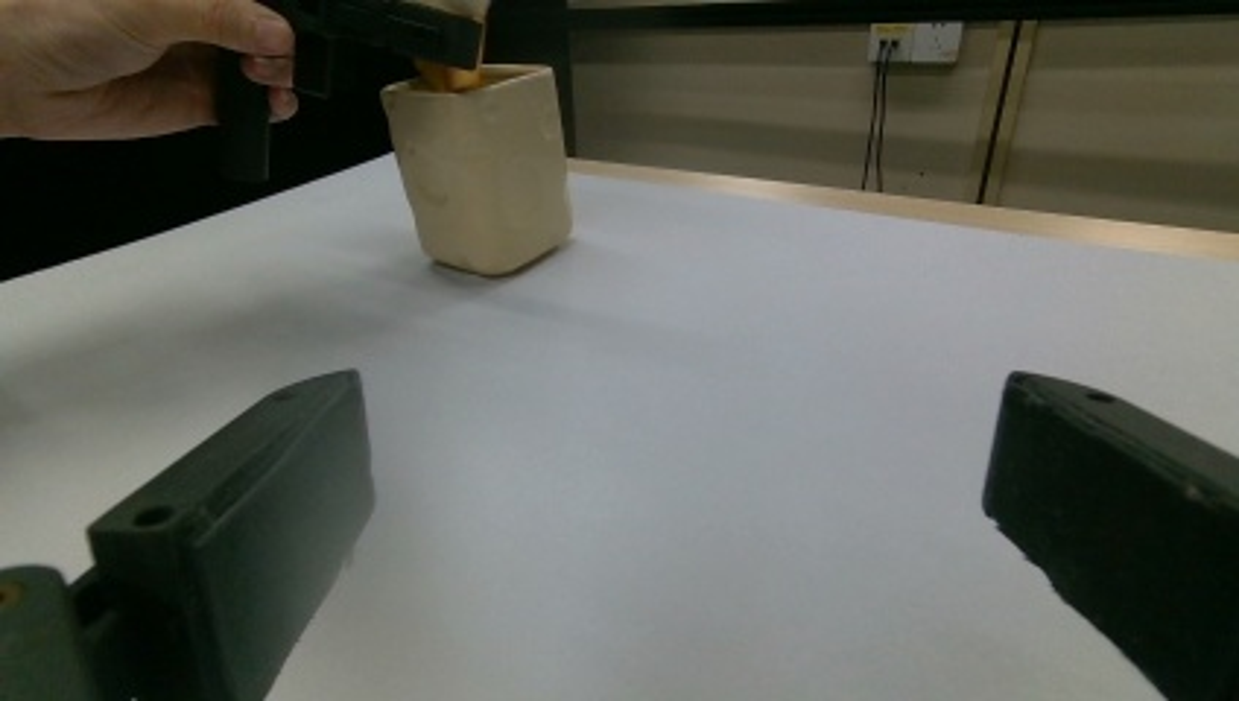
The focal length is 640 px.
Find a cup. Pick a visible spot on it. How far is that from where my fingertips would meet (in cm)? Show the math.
Where the fingertips would meet: at (668, 386), depth ~ 11.2 cm
Cup: at (477, 167), depth ~ 34.5 cm
Forward = object depth - fingertip depth = 34.5 - 11.2 = 23.3 cm
Right of the fingertips ~ -8.5 cm
Down from the fingertips ~ -10.5 cm
Distance = sqrt(forward**2 + right**2 + down**2) = sqrt(23.3**2 + (-8.5)**2 + (-10.5)**2) = 26.9 cm
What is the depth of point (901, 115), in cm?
132.9
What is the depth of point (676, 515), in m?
0.213
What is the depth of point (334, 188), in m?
0.589
